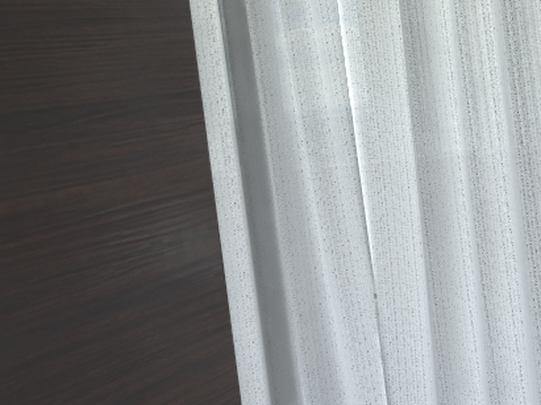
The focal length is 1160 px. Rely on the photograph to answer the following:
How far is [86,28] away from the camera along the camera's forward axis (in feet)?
5.88

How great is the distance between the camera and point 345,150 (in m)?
2.71

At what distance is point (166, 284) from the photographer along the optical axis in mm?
1932

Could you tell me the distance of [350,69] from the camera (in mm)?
2685

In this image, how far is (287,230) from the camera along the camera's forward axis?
2790 mm

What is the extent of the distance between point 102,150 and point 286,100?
3.43ft

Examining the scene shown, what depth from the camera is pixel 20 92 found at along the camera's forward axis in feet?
5.46

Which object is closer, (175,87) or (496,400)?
(175,87)

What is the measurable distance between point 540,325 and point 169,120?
3.30ft

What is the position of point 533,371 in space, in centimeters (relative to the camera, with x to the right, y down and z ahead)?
(57, 36, 255)

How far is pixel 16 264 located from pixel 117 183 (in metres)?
0.25

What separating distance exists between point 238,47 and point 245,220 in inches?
17.2

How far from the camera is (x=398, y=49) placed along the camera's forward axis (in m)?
2.66

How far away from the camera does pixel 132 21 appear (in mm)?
1890

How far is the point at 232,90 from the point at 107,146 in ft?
3.44

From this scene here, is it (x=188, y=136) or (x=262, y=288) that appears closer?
(x=188, y=136)

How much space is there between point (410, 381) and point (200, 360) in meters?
0.88

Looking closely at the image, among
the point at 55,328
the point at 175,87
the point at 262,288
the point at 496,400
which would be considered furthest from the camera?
the point at 262,288

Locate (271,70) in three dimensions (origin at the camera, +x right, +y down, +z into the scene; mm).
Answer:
(3, -317, 2769)

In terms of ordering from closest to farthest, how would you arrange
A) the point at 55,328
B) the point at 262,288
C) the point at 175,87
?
the point at 55,328 → the point at 175,87 → the point at 262,288

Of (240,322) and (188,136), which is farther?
(240,322)

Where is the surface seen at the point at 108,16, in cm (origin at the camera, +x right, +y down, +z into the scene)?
(-26, -30, 184)

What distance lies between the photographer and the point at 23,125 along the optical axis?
167cm
